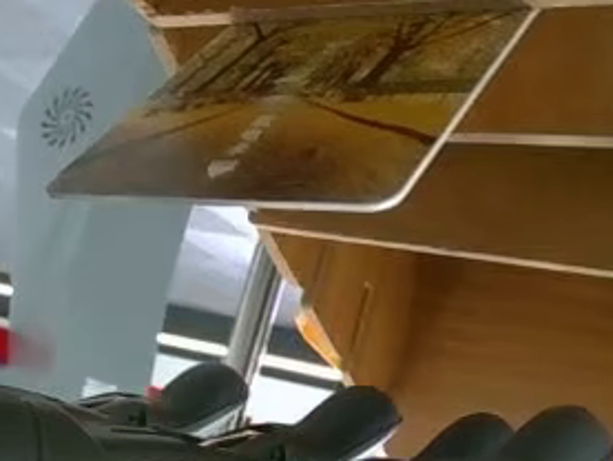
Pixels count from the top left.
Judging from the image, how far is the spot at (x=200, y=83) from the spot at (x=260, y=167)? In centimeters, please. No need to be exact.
It's about 3 cm.

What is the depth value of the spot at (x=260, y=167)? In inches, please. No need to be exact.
It's 4 in away.

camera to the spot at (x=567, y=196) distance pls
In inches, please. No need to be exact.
6 in, roughly.

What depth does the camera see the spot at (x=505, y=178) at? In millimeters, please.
163 mm, roughly.

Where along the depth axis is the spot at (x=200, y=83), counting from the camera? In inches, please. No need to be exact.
Depth: 5 in.

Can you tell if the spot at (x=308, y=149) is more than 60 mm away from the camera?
yep

